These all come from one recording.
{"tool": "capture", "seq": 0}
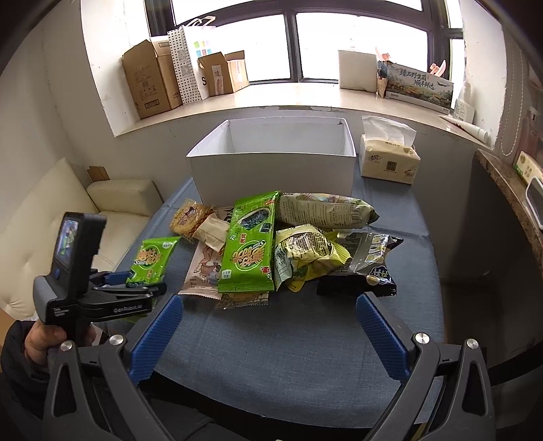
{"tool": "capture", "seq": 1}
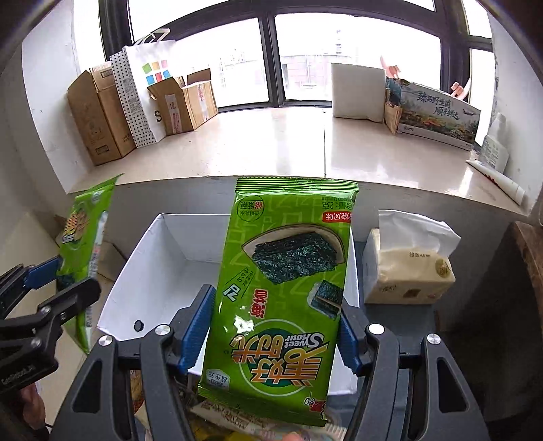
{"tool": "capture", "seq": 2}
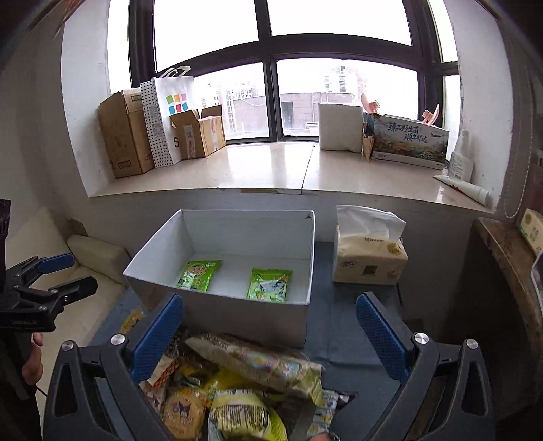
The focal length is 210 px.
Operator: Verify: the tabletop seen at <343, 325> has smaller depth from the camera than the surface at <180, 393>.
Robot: Nope
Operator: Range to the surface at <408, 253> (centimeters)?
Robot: Approximately 44.2 centimetres
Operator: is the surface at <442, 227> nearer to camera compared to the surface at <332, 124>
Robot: Yep
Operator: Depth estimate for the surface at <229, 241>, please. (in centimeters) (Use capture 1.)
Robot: Approximately 12.0 centimetres
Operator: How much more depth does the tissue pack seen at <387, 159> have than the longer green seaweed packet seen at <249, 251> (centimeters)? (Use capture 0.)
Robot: Approximately 11.6 centimetres
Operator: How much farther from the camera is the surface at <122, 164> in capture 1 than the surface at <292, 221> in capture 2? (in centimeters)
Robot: 13.6 centimetres
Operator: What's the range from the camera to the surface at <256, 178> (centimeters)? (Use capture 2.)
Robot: Approximately 51.4 centimetres
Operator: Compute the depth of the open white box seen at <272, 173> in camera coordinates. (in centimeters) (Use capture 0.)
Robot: Approximately 33.4 centimetres
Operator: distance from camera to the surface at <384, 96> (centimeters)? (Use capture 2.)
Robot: Approximately 67.0 centimetres
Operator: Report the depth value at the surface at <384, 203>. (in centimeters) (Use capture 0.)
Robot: Approximately 36.9 centimetres
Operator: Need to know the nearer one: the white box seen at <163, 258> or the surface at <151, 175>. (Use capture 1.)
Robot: The white box seen at <163, 258>
